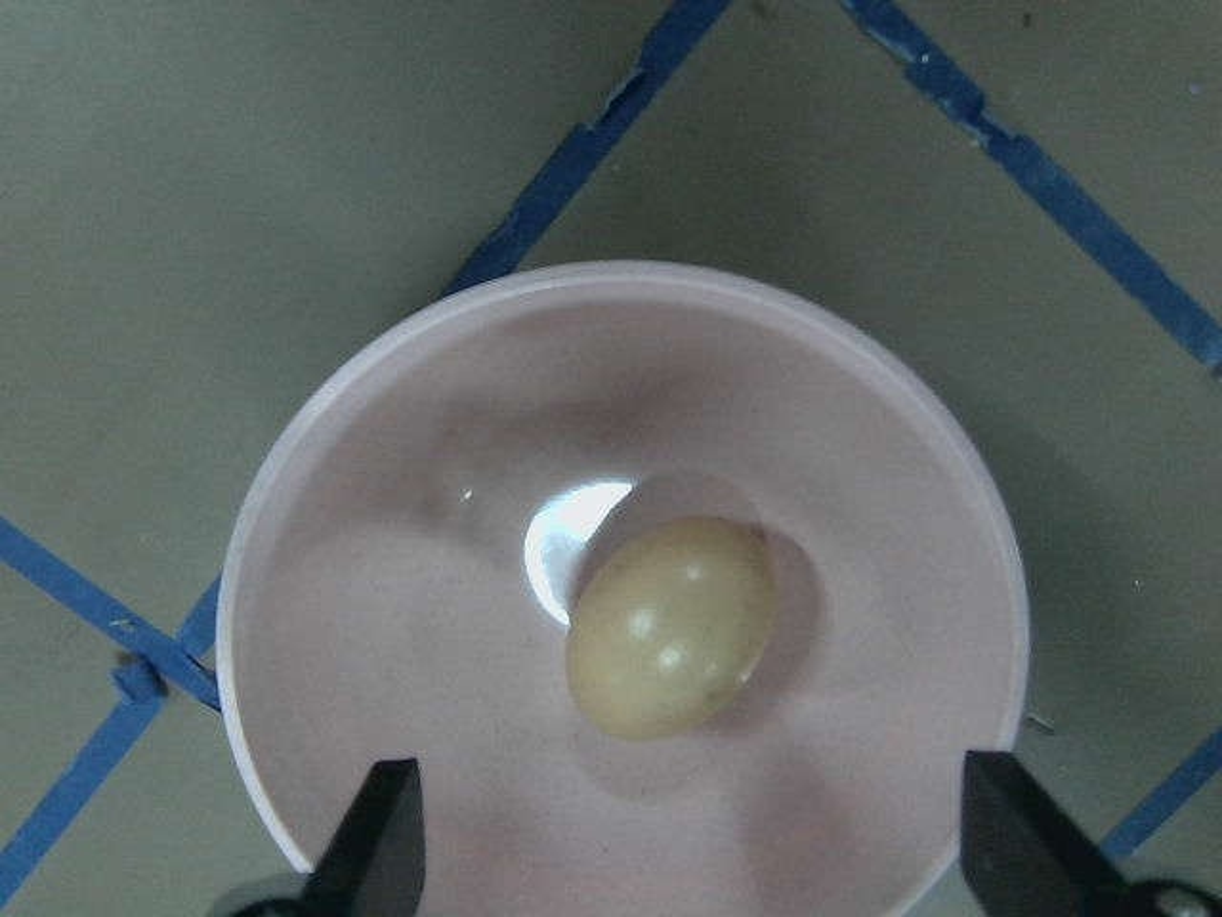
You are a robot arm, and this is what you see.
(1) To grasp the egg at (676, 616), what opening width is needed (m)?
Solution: Roughly 0.046 meters.
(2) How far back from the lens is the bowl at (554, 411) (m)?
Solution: It's roughly 0.207 meters from the lens.
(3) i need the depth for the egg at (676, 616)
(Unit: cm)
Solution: Close to 19.2 centimeters.
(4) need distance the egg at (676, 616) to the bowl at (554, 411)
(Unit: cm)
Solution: Close to 5.5 centimeters.
